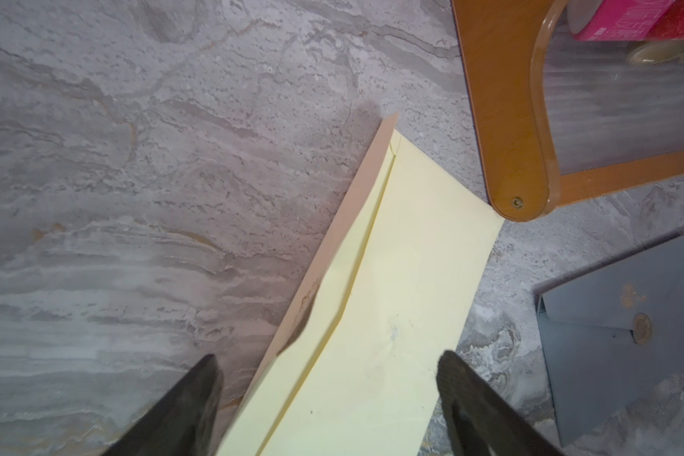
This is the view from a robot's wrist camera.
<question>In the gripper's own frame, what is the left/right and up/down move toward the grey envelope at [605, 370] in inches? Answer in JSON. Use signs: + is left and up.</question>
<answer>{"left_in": -8.7, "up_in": -4.5}</answer>
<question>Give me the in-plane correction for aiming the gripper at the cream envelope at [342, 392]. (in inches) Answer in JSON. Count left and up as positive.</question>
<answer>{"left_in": -0.3, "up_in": -2.3}</answer>
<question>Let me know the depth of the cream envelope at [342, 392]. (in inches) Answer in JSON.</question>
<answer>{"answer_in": 5.8}</answer>
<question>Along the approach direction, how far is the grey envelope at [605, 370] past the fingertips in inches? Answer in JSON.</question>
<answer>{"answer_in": 3.0}</answer>
